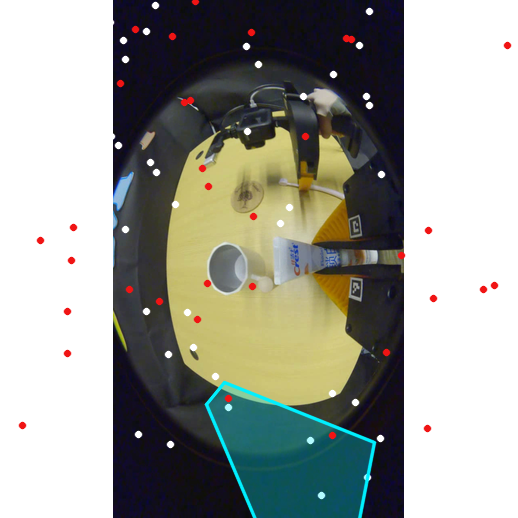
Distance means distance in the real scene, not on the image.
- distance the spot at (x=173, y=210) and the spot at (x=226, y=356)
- 66.3 centimeters.
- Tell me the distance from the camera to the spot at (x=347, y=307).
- 7.3 centimeters.
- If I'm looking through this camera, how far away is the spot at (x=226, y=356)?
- 31.9 centimeters.
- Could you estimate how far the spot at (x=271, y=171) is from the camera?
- 29.0 centimeters.
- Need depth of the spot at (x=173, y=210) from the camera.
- 45.1 centimeters.
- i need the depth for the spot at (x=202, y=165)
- 40.7 centimeters.
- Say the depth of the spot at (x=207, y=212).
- 36.1 centimeters.
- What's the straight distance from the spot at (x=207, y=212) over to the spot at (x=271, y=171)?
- 25.0 centimeters.
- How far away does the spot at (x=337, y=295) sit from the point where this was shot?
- 9.1 centimeters.
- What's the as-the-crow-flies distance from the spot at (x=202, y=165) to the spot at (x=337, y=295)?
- 66.6 centimeters.
